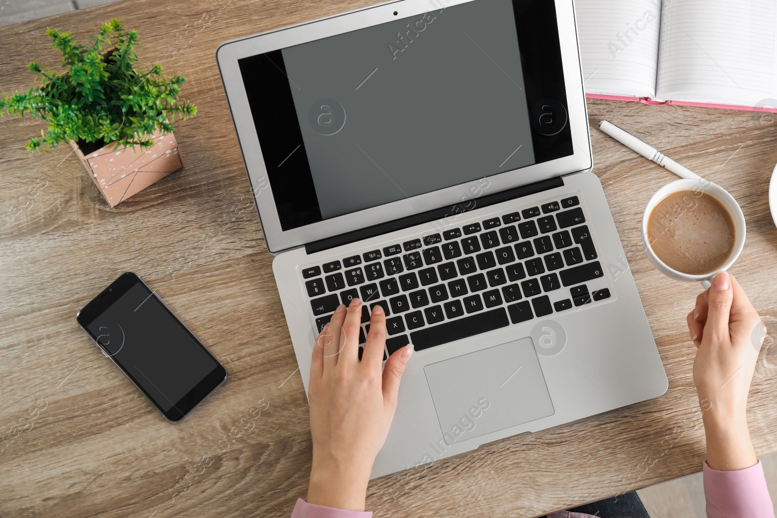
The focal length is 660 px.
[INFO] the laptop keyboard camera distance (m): 0.607
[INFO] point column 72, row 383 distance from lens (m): 0.609
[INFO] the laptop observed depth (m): 0.624
